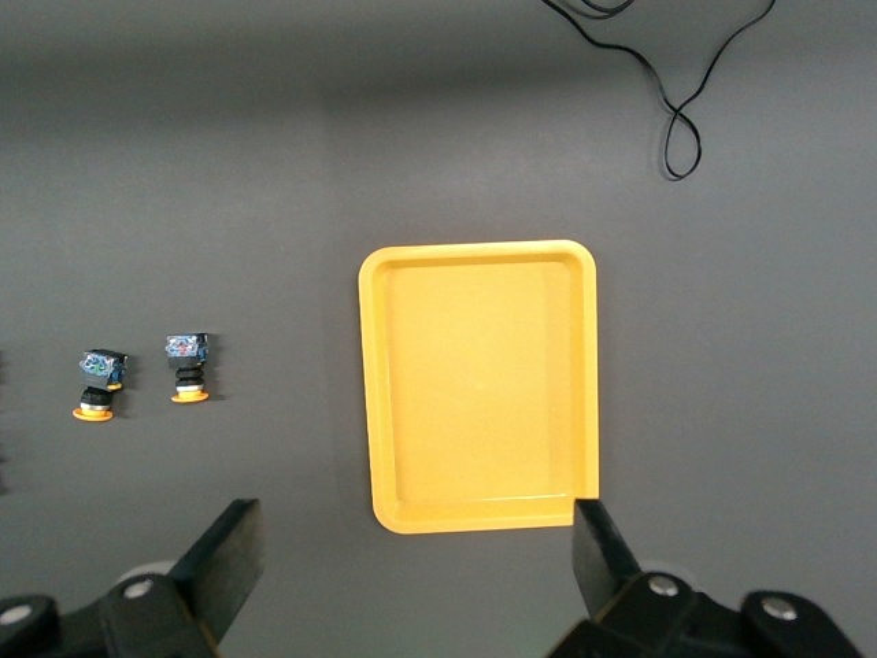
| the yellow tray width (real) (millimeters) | 264 |
